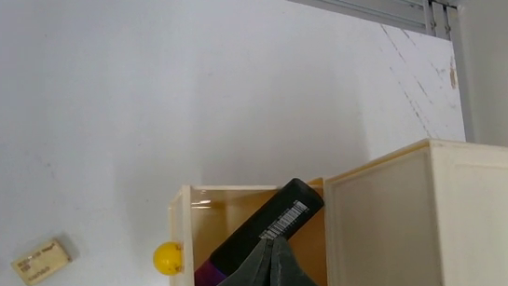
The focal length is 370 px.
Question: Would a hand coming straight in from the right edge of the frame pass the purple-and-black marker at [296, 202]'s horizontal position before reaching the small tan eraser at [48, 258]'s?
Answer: Yes

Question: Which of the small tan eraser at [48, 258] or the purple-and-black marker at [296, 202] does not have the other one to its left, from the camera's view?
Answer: The small tan eraser

